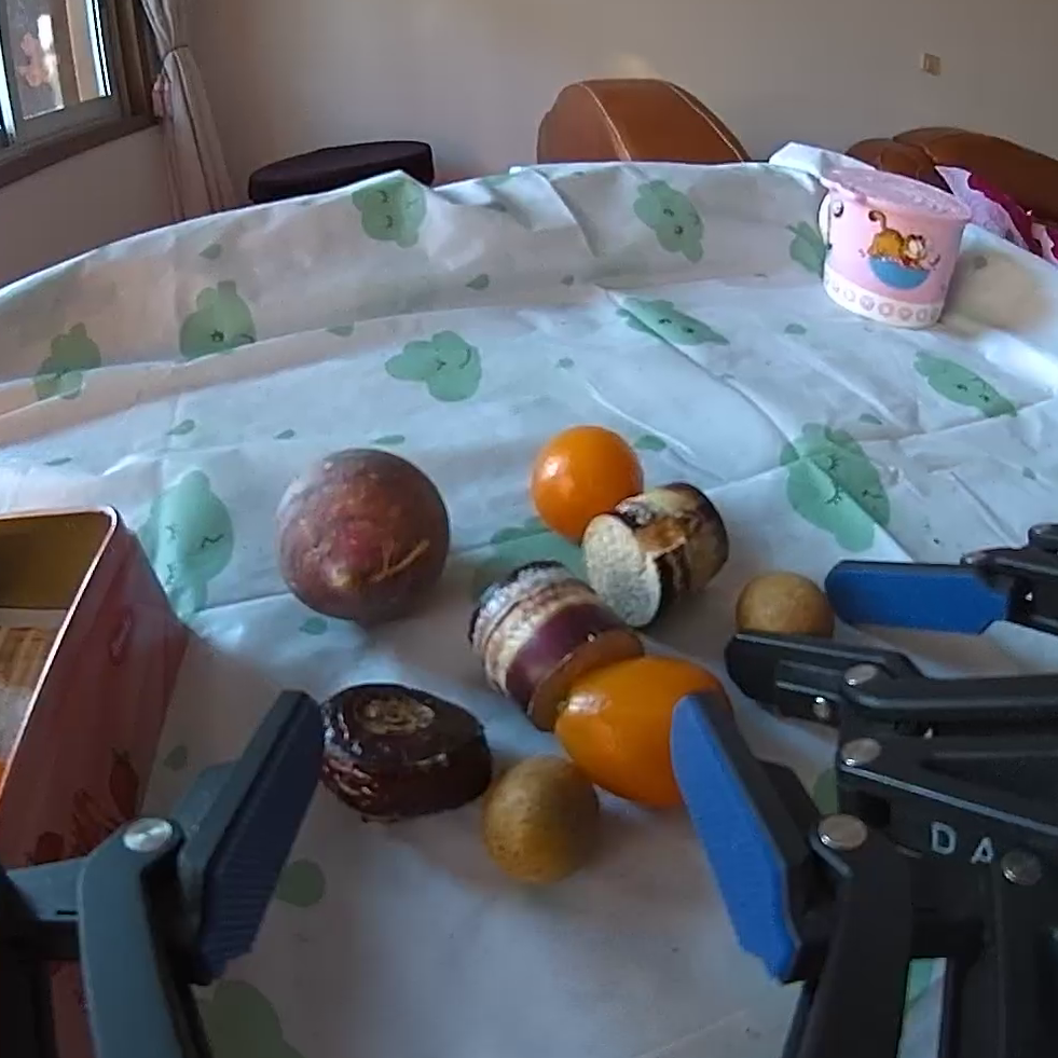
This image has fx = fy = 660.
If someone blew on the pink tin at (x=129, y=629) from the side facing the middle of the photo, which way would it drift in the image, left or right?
left
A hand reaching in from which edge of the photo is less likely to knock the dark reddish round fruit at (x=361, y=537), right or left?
right
